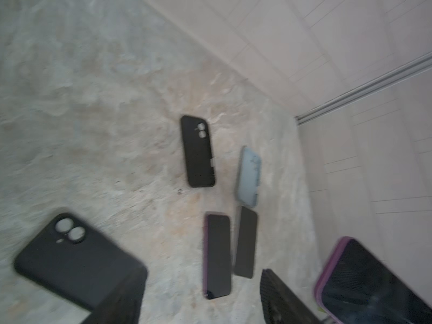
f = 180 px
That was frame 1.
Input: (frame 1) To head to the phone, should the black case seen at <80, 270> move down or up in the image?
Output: up
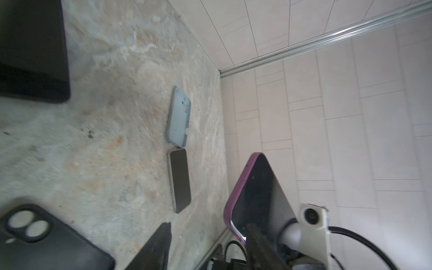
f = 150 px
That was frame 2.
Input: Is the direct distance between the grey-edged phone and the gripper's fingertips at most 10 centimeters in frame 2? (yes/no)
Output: No
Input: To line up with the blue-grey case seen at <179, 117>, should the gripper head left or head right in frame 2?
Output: left
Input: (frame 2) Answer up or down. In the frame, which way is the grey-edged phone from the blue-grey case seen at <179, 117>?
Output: down
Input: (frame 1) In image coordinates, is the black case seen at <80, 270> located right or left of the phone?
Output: left
